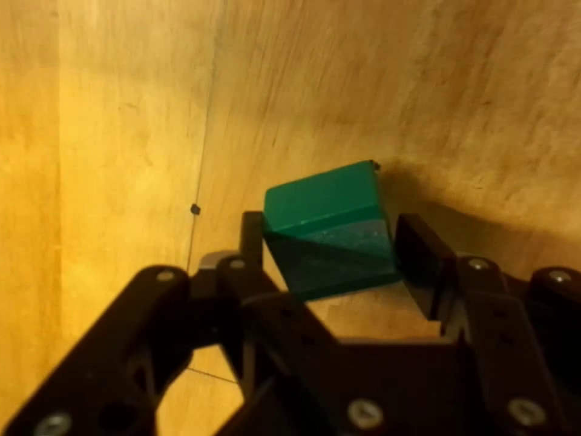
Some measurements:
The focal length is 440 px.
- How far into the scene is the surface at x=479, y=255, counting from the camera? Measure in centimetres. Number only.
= 20.3
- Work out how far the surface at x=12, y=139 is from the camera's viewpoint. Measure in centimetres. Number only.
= 22.9
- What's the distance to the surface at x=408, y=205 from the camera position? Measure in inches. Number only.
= 7.9
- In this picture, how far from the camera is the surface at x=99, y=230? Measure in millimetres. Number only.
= 240
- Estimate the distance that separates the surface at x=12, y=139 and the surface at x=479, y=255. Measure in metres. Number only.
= 0.242
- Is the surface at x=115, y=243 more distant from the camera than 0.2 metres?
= Yep
